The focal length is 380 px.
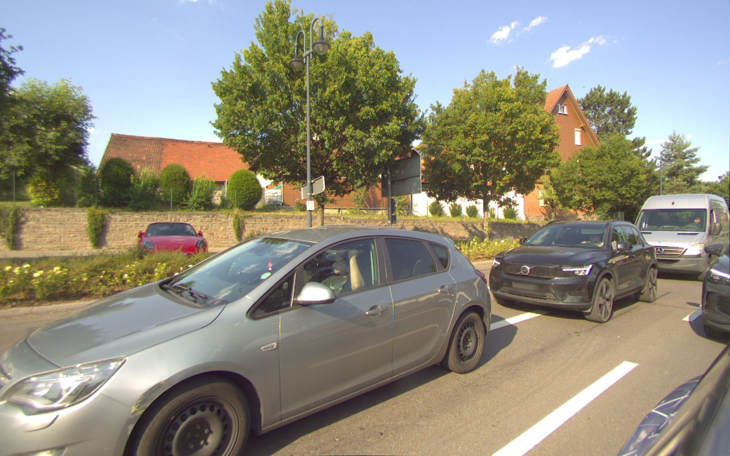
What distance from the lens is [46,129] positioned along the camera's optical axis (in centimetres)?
1900

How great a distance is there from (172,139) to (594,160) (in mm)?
40058

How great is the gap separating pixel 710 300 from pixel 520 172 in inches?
662

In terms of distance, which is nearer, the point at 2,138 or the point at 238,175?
the point at 2,138

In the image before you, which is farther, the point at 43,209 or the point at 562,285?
the point at 43,209

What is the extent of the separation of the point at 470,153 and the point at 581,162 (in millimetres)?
11191

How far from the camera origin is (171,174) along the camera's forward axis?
69.1 ft

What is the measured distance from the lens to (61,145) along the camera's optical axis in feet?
55.7

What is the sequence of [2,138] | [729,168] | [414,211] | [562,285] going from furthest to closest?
[729,168]
[414,211]
[2,138]
[562,285]

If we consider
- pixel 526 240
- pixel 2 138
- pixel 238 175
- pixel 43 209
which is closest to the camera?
pixel 526 240

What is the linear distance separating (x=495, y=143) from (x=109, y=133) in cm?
3886

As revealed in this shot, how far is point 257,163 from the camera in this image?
1417cm

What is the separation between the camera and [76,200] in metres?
19.6

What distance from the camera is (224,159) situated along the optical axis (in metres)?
40.8

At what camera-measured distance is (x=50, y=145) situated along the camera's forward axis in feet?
53.8

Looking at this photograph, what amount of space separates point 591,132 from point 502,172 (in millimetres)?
22447

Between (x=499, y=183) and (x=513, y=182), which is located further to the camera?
(x=513, y=182)

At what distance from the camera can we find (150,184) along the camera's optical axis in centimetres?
2088

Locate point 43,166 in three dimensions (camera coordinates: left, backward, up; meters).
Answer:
(15.14, -18.02, 2.65)

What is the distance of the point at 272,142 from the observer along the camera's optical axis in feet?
40.1

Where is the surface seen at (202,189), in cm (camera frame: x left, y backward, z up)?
(915, -2183, 192)

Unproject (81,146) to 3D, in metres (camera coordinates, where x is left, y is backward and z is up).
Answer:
(15.93, -21.62, 4.28)

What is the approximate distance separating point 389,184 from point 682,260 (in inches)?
375
